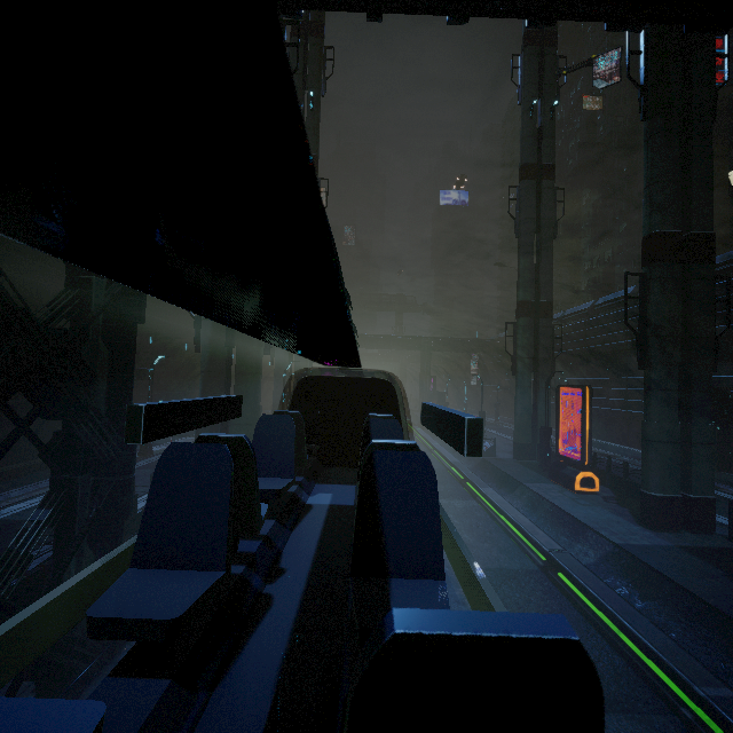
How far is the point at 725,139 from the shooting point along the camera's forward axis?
72.2 metres

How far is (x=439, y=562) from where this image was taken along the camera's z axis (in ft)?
6.64

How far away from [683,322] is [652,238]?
3.13 m

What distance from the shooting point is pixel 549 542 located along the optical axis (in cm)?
1196

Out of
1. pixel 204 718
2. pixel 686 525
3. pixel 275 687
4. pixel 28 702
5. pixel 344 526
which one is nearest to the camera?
pixel 28 702

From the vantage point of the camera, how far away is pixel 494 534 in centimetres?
1427

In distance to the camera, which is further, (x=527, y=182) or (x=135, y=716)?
(x=527, y=182)

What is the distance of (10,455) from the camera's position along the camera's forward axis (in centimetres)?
1769

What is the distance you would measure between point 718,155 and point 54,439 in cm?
11010

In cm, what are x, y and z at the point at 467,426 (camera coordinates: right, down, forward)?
(66, 39, 238)

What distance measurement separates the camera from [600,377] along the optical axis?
1405 inches

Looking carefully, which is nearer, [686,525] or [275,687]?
[275,687]

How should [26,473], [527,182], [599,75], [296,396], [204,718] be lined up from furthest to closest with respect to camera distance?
[599,75] → [527,182] → [26,473] → [296,396] → [204,718]

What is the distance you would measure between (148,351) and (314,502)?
95.2ft

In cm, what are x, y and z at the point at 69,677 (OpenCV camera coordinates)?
(-435, 455, 536)

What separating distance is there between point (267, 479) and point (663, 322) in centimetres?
1442

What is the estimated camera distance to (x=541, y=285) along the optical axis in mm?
23438

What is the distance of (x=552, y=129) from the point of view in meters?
23.9

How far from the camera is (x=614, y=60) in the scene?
53.3 m

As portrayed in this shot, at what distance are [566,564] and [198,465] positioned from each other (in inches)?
467

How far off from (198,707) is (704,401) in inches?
644

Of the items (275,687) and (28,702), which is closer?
(28,702)

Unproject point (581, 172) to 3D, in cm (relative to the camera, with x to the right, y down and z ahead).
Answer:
(3690, -3335, 6297)
